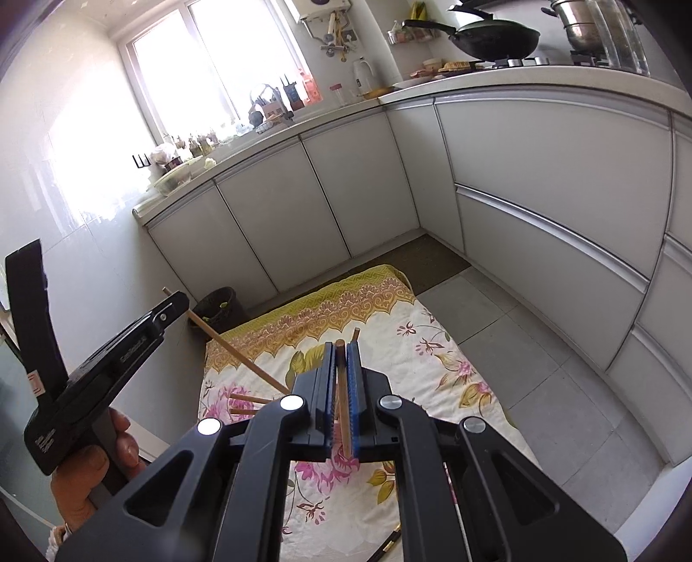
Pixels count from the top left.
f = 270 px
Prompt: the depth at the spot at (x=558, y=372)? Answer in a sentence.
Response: The spot at (x=558, y=372) appears at a camera distance of 58.1 centimeters.

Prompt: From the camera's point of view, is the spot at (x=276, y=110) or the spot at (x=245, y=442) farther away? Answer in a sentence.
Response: Ranking the spot at (x=245, y=442) and the spot at (x=276, y=110) by depth, the farther comes out as the spot at (x=276, y=110).

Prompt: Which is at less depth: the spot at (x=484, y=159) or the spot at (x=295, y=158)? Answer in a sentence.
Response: Depth-wise, of the spot at (x=484, y=159) and the spot at (x=295, y=158), the nearer is the spot at (x=484, y=159).

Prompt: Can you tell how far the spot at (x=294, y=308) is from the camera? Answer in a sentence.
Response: In camera coordinates, the spot at (x=294, y=308) has a depth of 75.6 centimeters.

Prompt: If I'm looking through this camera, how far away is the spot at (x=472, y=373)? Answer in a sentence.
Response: The camera sees the spot at (x=472, y=373) at a depth of 42.1 centimeters.

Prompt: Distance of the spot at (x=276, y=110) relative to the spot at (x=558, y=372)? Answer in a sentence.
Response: The real-world distance between the spot at (x=558, y=372) and the spot at (x=276, y=110) is approximately 180.1 centimeters.

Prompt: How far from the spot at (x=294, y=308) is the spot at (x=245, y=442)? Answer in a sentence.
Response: The spot at (x=245, y=442) and the spot at (x=294, y=308) are 70.4 centimeters apart.

